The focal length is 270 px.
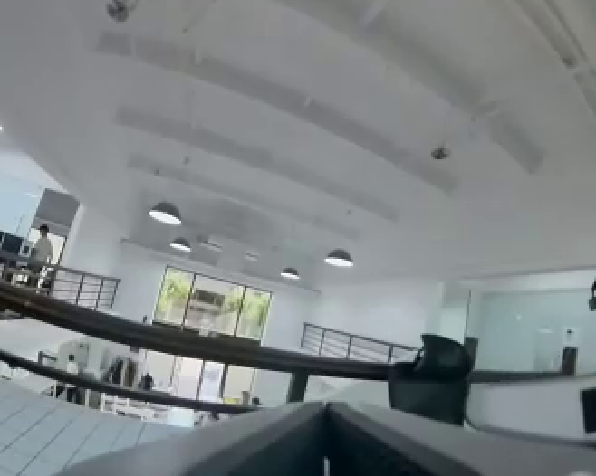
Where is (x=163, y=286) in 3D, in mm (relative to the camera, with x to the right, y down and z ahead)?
(-2786, 970, 5338)

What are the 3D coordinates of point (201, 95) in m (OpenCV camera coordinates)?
(-1.228, -1.840, 3.274)

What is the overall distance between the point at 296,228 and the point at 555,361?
5.51 metres

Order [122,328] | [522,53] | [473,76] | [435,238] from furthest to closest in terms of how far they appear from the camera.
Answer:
[435,238] > [473,76] > [522,53] > [122,328]

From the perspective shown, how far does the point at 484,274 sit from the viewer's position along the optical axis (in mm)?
3210

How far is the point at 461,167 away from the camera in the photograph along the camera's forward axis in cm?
339.4

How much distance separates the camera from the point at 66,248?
3.79 meters

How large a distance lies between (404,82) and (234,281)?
4886mm

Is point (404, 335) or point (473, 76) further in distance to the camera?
point (404, 335)

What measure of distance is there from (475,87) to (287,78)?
1.98 metres

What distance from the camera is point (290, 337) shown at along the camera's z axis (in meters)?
5.82

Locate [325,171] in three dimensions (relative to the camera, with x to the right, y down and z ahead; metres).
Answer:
(0.423, -1.068, 4.299)

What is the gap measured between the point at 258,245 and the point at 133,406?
13.780ft

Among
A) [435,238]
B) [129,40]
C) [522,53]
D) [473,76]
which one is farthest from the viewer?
[435,238]

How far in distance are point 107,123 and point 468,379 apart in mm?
5227

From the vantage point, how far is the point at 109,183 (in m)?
4.37

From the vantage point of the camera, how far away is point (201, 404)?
79.1 cm

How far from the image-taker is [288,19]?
2.20 meters

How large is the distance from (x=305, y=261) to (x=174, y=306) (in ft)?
9.97

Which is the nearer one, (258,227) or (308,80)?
(308,80)

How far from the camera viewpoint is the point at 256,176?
15.020ft

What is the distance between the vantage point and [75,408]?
21.34 inches

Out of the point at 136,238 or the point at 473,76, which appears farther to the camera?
the point at 136,238
